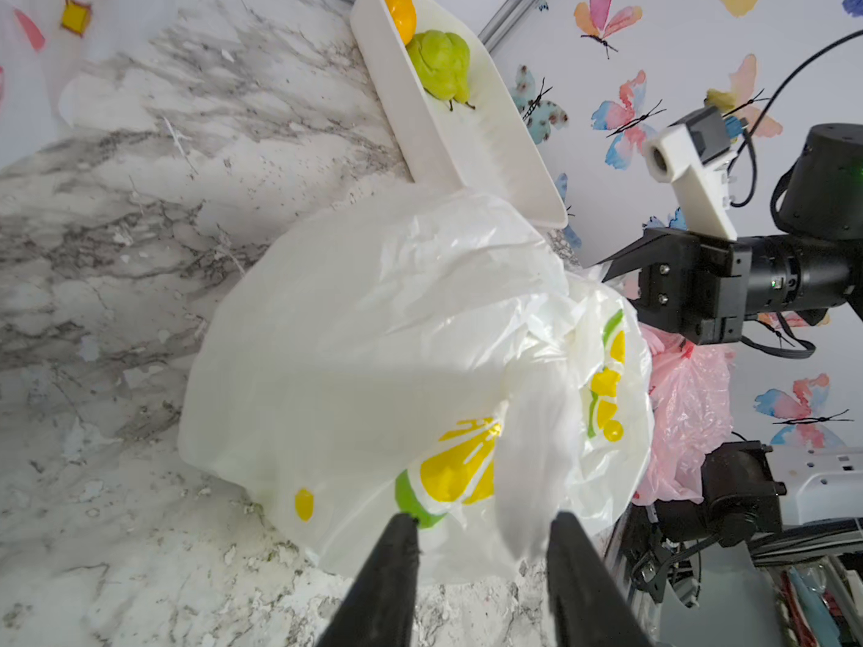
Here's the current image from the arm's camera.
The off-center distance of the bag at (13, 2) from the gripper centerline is 0.219 metres left.
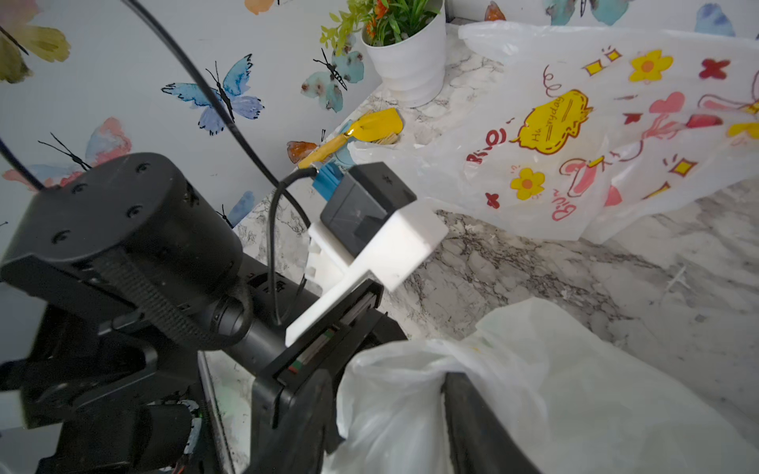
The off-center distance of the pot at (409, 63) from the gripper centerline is 0.038 metres right.
